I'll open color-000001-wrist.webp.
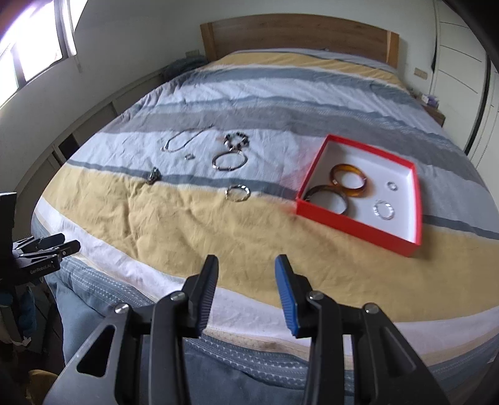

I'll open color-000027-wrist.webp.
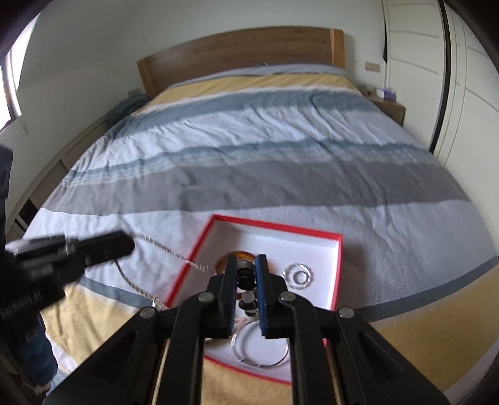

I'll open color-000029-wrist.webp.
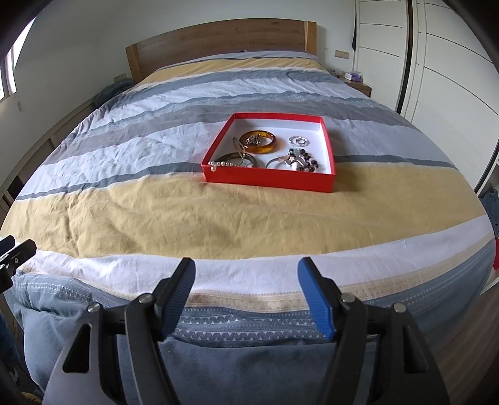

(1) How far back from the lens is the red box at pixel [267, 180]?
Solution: It's roughly 0.277 m from the lens.
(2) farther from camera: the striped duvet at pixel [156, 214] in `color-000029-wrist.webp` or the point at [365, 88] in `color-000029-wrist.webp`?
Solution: The point at [365, 88] in `color-000029-wrist.webp`, I'd say.
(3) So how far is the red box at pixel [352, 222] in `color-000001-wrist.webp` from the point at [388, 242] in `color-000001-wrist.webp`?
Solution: They're about 0.065 m apart.
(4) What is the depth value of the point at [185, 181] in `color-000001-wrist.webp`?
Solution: 0.360 m from the camera.
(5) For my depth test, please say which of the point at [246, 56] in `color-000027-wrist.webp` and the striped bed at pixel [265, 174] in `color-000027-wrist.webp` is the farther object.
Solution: It's the point at [246, 56] in `color-000027-wrist.webp`.
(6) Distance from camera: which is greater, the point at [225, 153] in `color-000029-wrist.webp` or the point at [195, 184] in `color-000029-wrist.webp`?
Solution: The farther one is the point at [225, 153] in `color-000029-wrist.webp`.
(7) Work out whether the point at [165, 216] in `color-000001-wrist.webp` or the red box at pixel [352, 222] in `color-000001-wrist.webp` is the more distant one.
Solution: The farther one is the point at [165, 216] in `color-000001-wrist.webp`.
